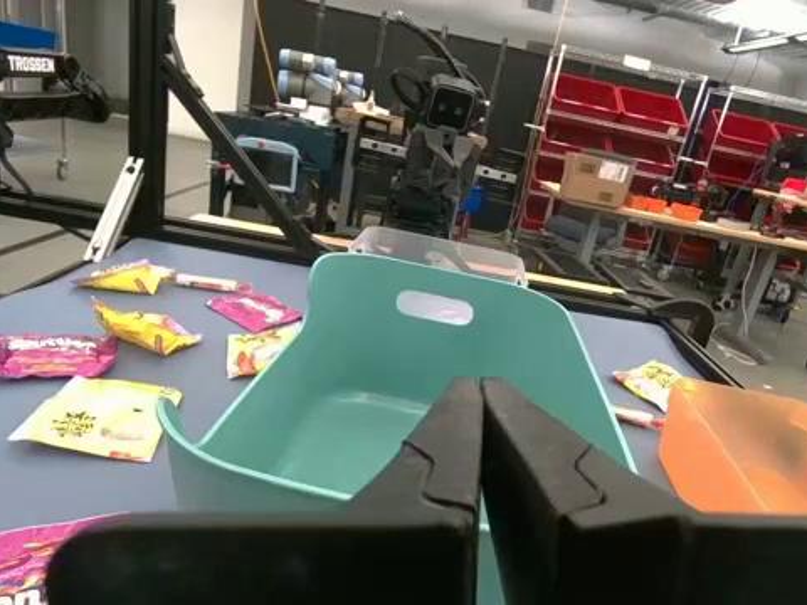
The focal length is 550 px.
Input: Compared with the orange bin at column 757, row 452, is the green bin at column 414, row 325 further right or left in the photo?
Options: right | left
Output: left
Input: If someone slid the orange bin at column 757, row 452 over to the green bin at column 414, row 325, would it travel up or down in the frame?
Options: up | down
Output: up
